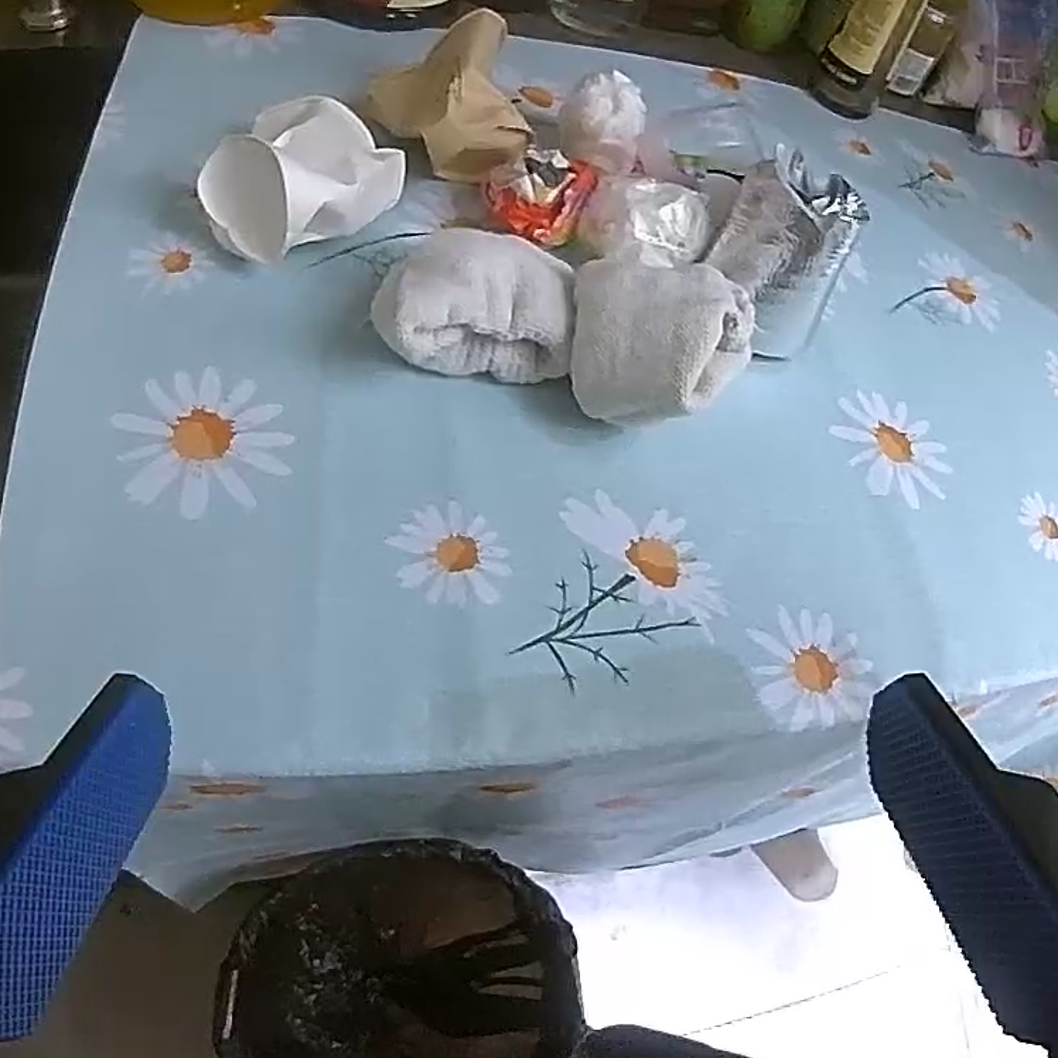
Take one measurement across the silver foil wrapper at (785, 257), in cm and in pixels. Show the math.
True span ≈ 5.5 cm
Edge pixels: (723, 229), (835, 281)
Span in pixels = √((835 - 723)² + (281 - 229)²) = 123 px
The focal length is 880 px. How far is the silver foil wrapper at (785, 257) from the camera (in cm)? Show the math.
Depth = focal length · true span / span in pixels = 880 · 5.5 / 123 = 39.3 cm
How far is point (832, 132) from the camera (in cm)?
54.8
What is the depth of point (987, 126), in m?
0.595
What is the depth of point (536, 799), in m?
0.353
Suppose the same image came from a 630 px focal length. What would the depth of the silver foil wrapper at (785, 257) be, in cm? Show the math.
Depth = focal length · true span / span in pixels = 630 · 5.5 / 123 = 28.2 cm
